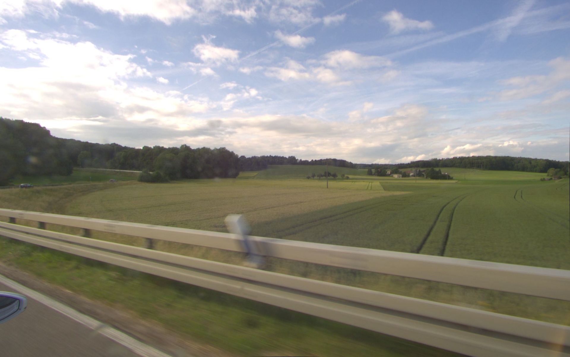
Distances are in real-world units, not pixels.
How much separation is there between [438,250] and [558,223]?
95.1 ft

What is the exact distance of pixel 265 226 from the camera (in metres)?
38.3

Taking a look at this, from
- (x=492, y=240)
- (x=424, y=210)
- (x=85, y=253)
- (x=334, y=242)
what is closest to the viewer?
(x=85, y=253)

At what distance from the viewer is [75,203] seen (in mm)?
63427

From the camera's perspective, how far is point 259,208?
58.4 meters

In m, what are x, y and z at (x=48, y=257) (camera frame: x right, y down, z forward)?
(-4.82, 1.43, 5.92)

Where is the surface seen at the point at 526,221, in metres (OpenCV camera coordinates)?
(35.97, 5.30, 43.42)

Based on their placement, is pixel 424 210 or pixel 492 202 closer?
pixel 424 210

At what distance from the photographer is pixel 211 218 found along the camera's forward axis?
155ft

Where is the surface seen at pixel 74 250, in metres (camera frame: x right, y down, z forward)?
(-3.63, 1.09, 5.02)

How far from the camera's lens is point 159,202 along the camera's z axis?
65094mm

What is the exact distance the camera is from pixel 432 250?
27370 millimetres

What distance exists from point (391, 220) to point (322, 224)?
11.1 meters

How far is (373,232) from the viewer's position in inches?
1376

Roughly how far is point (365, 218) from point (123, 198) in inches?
2455

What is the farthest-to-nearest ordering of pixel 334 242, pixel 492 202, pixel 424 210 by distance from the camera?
pixel 492 202
pixel 424 210
pixel 334 242

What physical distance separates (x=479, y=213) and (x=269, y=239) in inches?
1612

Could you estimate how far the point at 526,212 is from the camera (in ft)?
173

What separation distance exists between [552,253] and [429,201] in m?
51.2

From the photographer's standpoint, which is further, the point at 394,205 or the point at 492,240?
the point at 394,205

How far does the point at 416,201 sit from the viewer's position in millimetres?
70547

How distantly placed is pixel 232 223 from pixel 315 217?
12524 millimetres

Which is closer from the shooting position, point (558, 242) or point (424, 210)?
point (558, 242)
